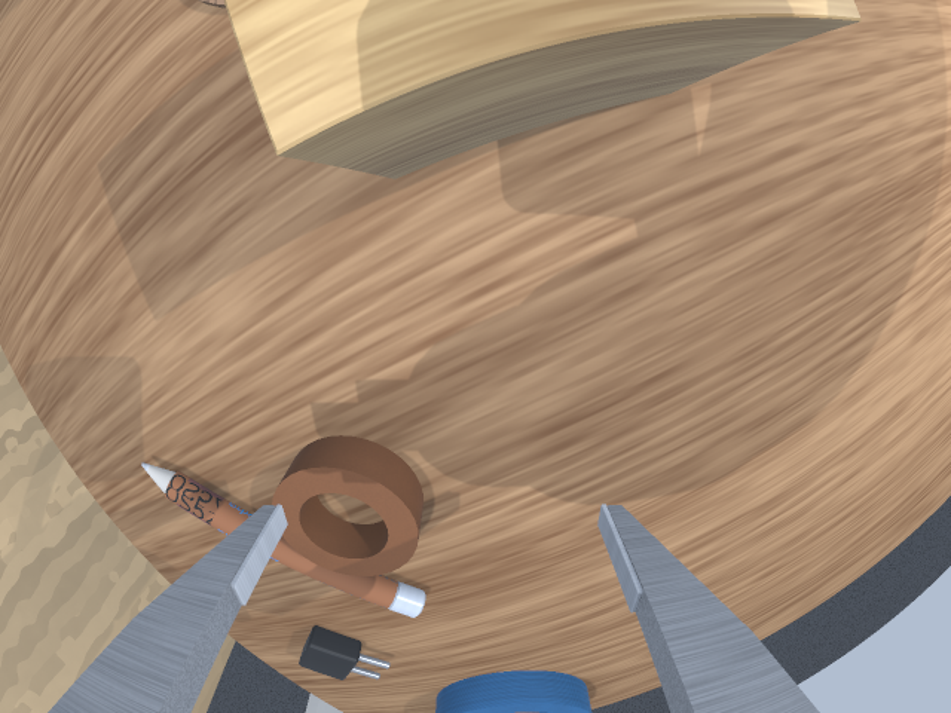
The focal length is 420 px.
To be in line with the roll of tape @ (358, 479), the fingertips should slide 26 mm left.
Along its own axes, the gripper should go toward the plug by 63 mm left and 132 mm down.
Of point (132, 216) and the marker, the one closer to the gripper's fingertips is the marker.
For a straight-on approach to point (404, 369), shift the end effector 12 mm left and 26 mm up.
